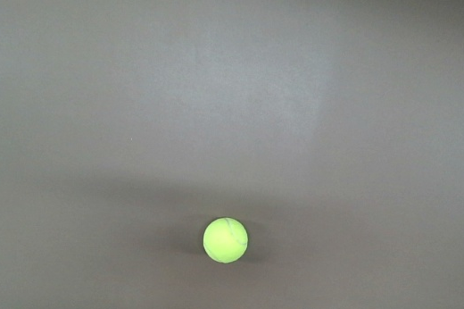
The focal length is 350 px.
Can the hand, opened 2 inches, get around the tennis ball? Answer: No.
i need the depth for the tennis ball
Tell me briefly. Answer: Estimated at 20 inches.
